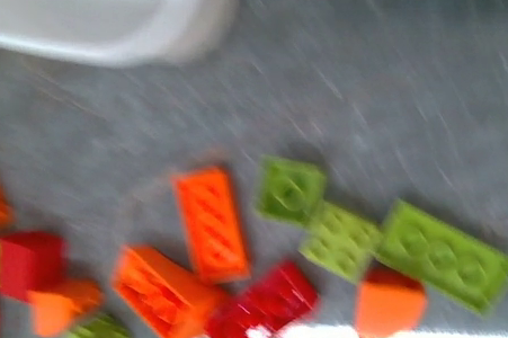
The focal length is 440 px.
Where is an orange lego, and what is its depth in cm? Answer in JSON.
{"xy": [219, 257], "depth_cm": 26.6}
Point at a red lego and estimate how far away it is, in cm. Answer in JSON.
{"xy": [283, 296], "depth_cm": 24.5}
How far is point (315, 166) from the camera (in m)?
0.249
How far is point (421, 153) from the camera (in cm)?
23.1
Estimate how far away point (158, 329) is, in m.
0.262
